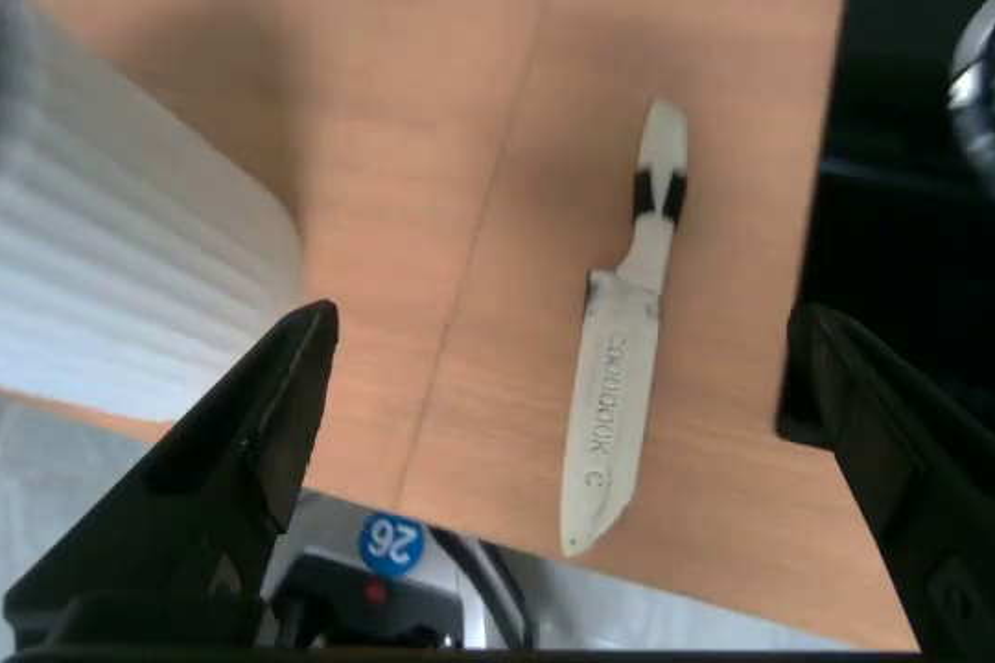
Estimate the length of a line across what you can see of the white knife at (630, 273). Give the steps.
Real size ≈ 28.4 cm
Opposite edges: (582, 552), (660, 100)
Apparent size = √((660 - 582)² + (552 - 100)²) = 459 px
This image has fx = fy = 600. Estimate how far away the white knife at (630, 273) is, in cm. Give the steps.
Distance from the camera = focal length × real size / apparent size = 600 × 28.4 / 459 = 37.1 cm
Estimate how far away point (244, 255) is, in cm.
32.0
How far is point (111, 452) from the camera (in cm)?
125.6
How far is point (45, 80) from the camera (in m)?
0.21
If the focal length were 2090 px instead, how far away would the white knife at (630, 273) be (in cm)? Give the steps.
Distance from the camera = focal length × real size / apparent size = 2090 × 28.4 / 459 = 129.3 cm
